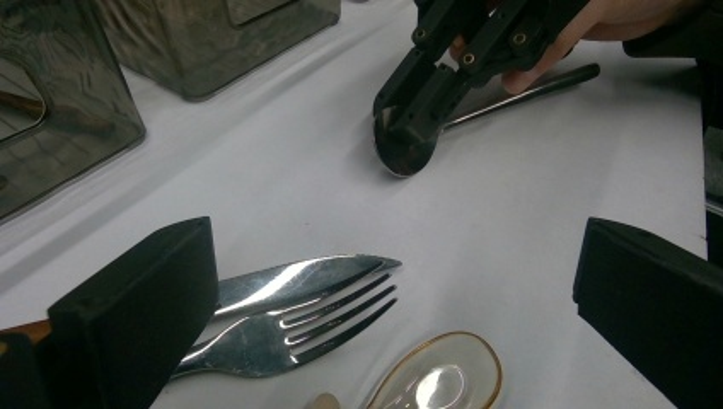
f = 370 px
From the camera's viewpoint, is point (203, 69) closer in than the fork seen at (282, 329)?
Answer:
Nope.
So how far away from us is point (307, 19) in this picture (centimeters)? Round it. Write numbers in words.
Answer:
Twenty-six centimetres.
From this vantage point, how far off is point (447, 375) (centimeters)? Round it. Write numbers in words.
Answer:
Thirteen centimetres.
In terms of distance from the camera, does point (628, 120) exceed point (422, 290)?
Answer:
Yep.
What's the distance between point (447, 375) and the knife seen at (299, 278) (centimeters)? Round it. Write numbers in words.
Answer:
Seven centimetres.
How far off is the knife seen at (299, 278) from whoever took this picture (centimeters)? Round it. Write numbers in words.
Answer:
Fifteen centimetres.
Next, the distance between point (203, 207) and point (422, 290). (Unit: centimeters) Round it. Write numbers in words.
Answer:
Ten centimetres.
